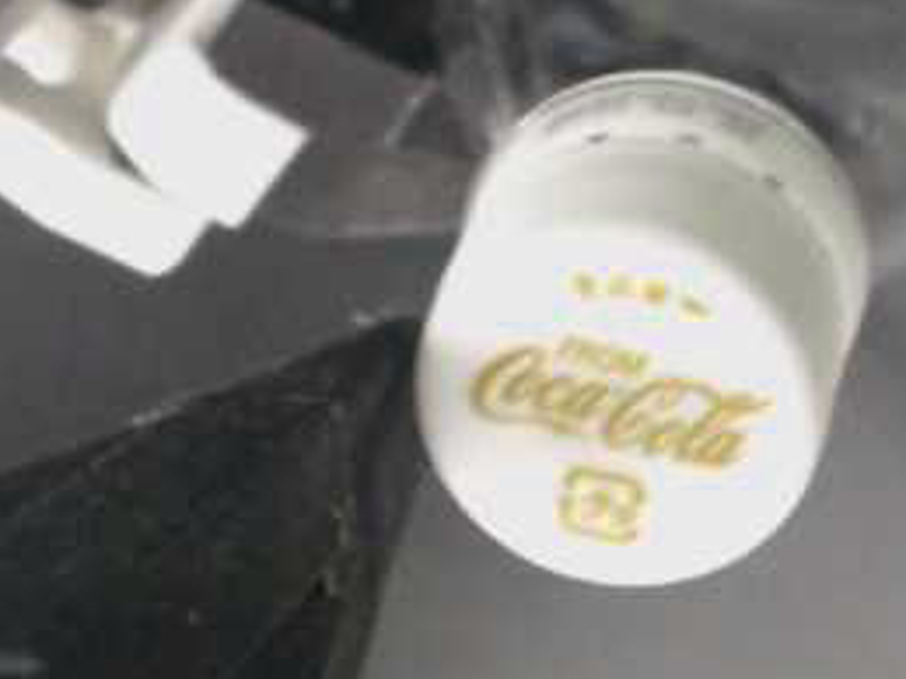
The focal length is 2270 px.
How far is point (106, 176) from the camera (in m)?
0.271
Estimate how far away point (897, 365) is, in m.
0.388
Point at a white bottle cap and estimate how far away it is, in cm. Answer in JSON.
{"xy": [655, 285], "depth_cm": 16.6}
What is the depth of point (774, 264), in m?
0.169
